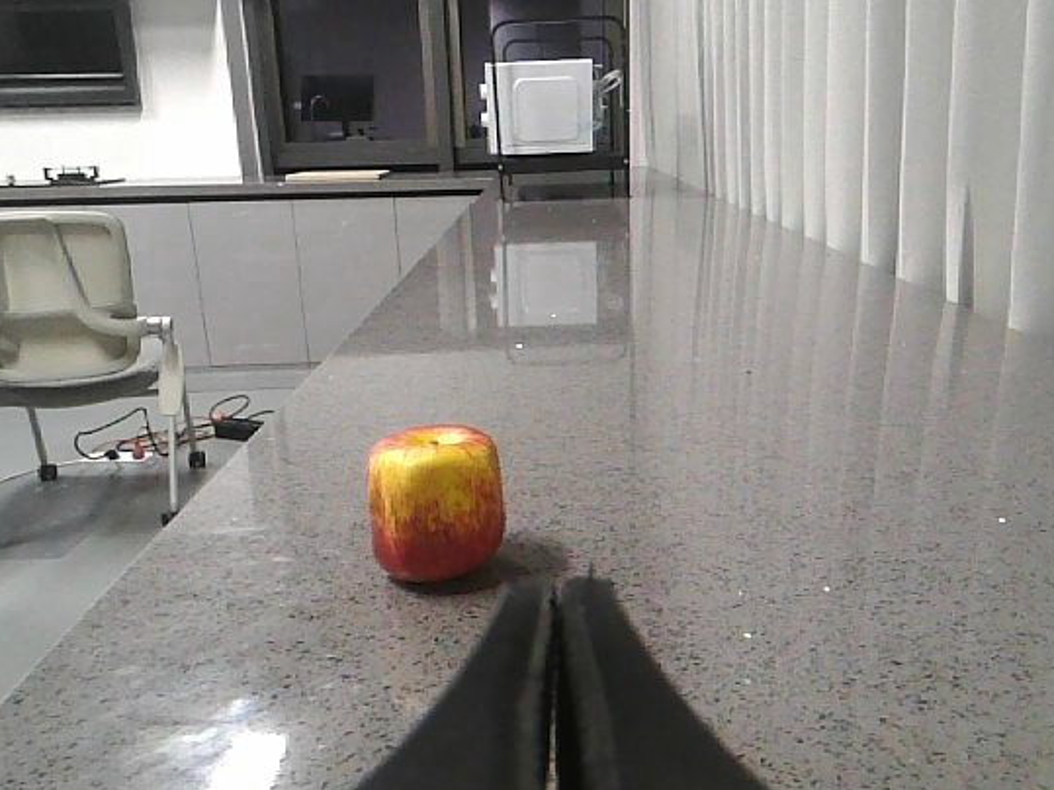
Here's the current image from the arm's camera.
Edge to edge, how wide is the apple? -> 6 cm.
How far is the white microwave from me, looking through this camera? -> 275 cm.
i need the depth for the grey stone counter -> 47 cm.
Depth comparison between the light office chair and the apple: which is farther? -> The light office chair.
